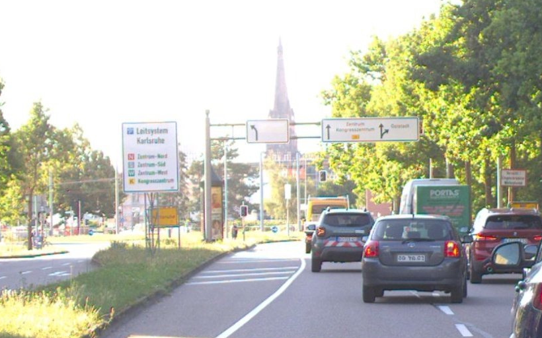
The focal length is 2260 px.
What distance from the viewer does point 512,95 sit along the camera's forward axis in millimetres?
72312

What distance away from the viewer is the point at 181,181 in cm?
6440

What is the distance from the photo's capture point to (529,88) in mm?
68551

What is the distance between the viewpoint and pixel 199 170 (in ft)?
210

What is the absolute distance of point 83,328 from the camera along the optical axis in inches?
967

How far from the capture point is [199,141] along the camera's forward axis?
64.1 metres

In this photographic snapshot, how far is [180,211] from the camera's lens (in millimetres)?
75424
